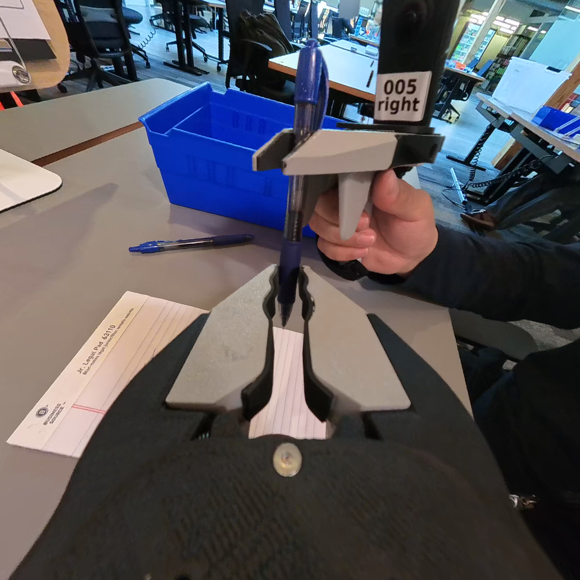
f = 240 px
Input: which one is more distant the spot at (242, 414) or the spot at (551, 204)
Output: the spot at (551, 204)
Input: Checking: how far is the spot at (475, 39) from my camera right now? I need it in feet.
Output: 15.7 feet
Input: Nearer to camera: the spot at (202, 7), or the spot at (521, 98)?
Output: the spot at (521, 98)
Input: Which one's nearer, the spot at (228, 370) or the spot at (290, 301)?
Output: the spot at (228, 370)
